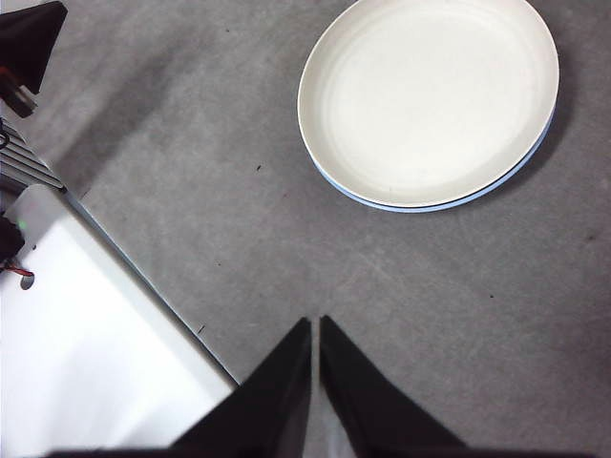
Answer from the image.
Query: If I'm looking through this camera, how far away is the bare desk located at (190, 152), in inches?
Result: 17.5 inches
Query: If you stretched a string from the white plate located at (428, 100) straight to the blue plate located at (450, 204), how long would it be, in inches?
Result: 4.0 inches
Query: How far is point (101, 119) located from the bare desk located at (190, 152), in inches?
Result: 5.6 inches
